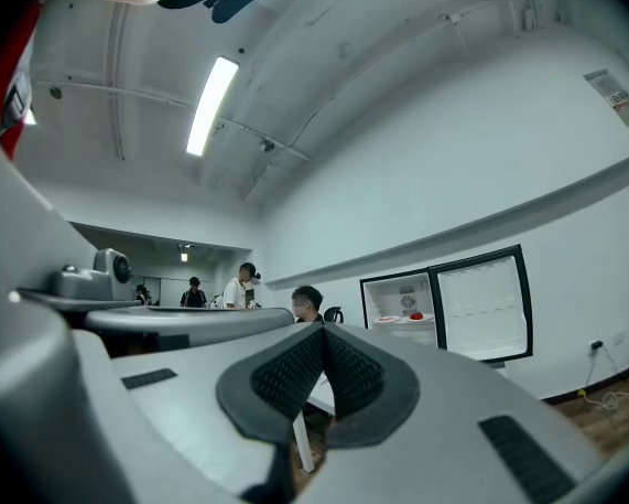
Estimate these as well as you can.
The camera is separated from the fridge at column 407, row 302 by 0.94 m.
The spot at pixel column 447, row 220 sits 0.94 m from the camera.
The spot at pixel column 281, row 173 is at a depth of 2.64 m.
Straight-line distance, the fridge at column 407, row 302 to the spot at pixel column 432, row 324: 0.20 m.
